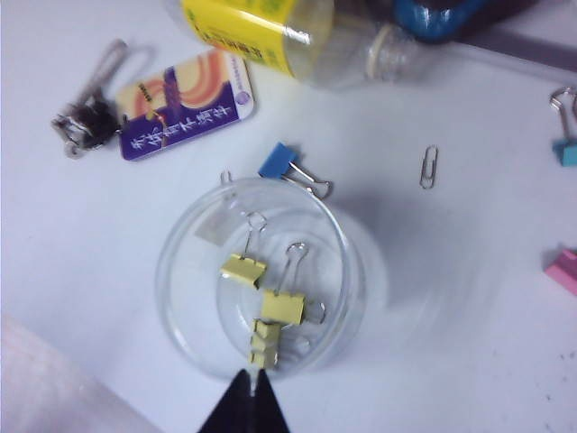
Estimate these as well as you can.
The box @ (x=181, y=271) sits 0.279 meters from the camera.
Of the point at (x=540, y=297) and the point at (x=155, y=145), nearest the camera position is the point at (x=540, y=297).
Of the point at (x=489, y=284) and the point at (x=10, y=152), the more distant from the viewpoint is the point at (x=10, y=152).
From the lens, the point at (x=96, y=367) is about 0.277 meters away.
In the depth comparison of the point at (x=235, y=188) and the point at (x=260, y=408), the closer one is the point at (x=260, y=408).
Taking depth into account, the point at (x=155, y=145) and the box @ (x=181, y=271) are 0.101 meters apart.
